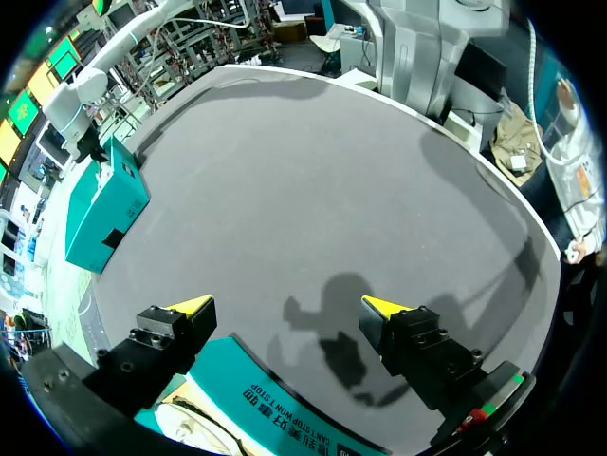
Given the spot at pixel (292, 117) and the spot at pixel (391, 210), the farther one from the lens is the spot at pixel (292, 117).
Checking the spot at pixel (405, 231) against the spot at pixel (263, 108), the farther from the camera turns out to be the spot at pixel (263, 108).
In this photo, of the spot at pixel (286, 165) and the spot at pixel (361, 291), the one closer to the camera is the spot at pixel (361, 291).
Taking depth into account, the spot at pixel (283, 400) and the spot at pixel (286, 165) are 15.6 inches apart.
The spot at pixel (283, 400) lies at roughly 7.7 inches from the camera.
